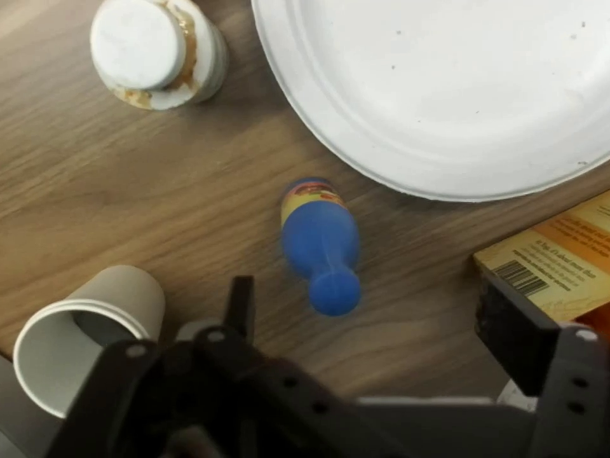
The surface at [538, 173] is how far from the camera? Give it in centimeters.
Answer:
23.4
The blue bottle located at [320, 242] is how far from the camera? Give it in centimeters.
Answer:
17.1
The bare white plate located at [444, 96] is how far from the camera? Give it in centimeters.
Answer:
24.0
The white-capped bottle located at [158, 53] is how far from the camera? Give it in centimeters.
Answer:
13.8
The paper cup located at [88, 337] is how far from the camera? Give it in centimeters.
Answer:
25.2
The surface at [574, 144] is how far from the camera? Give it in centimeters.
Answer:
23.5
